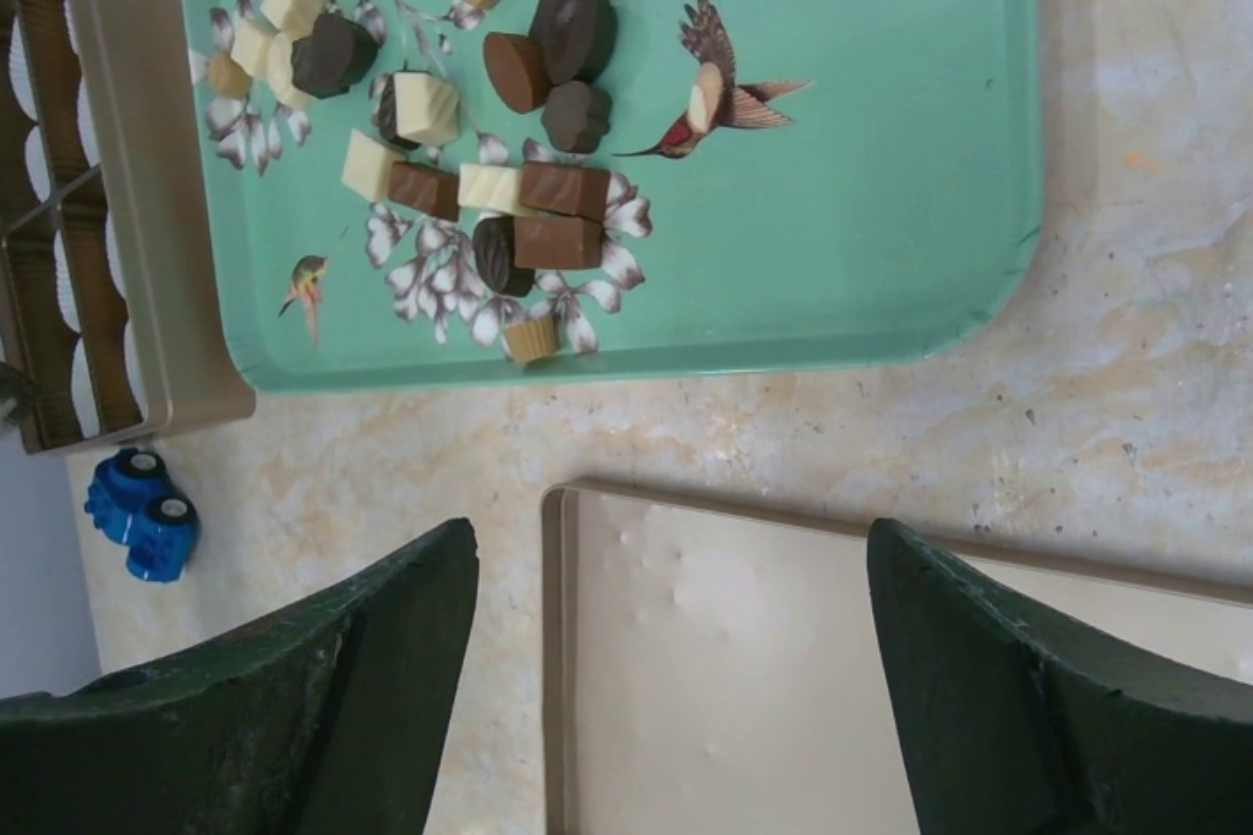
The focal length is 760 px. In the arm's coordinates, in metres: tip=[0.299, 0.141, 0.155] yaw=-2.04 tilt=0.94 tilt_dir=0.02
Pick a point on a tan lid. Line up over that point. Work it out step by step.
Tan lid: at (774, 687)
Where the gripper would land: (895, 462)
Offset right in the picture ≈ -0.048 m
Offset up in the picture ≈ -0.094 m
Picture right, in the arm's axes = (cos(yaw), sin(yaw)) = (cos(-2.04), sin(-2.04)) = (-0.452, -0.892)
Picture up, in the arm's axes = (-sin(yaw), cos(yaw)) = (0.892, -0.452)
Move = offset right × picture right + offset up × picture up = -0.048 × (-0.452, -0.892) + (-0.094) × (0.892, -0.452) = (-0.062, 0.085) m
New position = tip + move = (0.299, 0.141) + (-0.062, 0.085) = (0.237, 0.226) m
Length of the move = √((-0.062)² + 0.085²) = 0.105 m
Lined up before moving (within 0.02 m)? 0.105 ≥ 0.02, so no
